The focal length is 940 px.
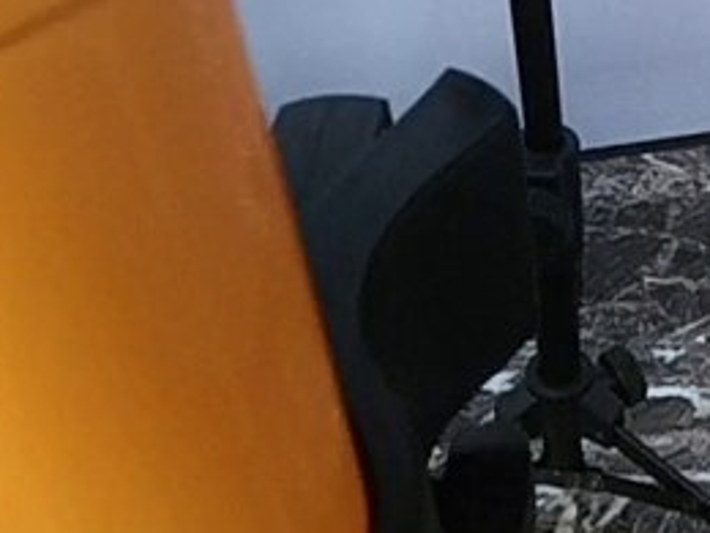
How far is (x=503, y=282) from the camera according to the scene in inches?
5.03

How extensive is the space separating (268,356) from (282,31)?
17.39 inches

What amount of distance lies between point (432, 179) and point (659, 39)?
16.12 inches

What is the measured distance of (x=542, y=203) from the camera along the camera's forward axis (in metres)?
0.23

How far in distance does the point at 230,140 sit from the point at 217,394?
0.048ft

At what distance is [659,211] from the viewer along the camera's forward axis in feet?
1.48

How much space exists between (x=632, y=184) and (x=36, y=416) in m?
0.45

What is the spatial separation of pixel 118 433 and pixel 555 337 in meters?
0.25

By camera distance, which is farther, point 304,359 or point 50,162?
point 304,359

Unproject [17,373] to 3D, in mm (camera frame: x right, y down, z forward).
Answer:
(-17, 6, 45)

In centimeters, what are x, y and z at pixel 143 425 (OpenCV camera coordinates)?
(-1.1, 0.9, 5.0)

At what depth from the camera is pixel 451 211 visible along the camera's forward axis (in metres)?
0.11

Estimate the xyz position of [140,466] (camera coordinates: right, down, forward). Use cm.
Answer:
(-1.2, 1.1, 5.1)

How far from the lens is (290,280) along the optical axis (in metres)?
0.06

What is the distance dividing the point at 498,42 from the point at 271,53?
0.12 meters

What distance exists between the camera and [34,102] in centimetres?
3.9

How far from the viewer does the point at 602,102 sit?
1.630 ft

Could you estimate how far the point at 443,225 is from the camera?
11.1cm

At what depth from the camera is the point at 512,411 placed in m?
0.30
